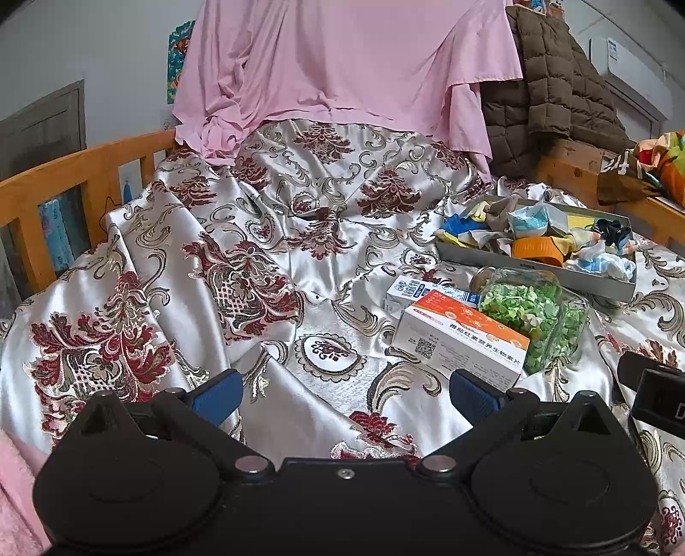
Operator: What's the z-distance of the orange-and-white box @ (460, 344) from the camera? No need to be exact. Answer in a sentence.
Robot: I'd say 28 cm.
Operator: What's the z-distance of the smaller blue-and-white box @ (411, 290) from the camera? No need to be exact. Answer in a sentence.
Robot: I'd say 40 cm.
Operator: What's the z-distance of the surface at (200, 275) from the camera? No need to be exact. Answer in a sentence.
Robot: I'd say 29 cm.
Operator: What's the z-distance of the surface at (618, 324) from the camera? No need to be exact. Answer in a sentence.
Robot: I'd say 35 cm.
